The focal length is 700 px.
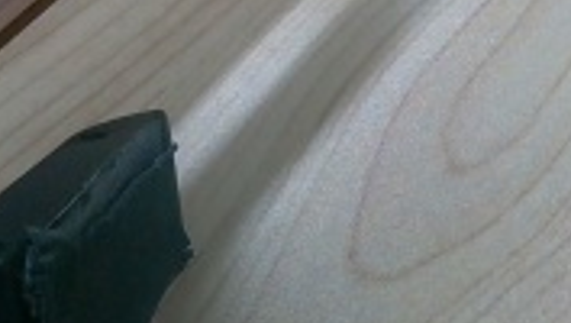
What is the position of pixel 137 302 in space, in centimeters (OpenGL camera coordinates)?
(-1.6, -1.6, -8.3)

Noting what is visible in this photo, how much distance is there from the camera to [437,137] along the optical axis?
4.13 inches

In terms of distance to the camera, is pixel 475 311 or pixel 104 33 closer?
pixel 475 311

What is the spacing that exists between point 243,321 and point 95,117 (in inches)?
1.62

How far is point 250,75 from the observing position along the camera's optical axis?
115 mm

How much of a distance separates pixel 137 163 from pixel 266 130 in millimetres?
30

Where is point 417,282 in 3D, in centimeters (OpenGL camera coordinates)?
(1.9, -1.7, -9.6)

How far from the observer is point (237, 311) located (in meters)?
0.099

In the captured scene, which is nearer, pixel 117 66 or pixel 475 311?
pixel 475 311

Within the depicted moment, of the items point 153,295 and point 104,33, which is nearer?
point 153,295

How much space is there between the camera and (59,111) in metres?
0.117

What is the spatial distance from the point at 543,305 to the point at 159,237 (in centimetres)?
5.1

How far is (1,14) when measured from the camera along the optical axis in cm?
11.9

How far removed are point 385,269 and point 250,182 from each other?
2.4 cm

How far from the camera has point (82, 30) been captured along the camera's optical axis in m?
0.123

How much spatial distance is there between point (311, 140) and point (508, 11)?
4.0 cm

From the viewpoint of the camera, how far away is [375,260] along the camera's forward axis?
9.8cm

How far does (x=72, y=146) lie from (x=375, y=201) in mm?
41

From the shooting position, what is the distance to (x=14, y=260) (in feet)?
0.212

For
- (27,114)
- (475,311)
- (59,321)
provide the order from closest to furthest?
1. (59,321)
2. (475,311)
3. (27,114)

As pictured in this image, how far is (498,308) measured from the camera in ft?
0.304

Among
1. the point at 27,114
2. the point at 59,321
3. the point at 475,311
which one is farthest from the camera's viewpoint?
the point at 27,114

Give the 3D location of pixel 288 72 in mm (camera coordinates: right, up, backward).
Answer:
(1, 14, -114)
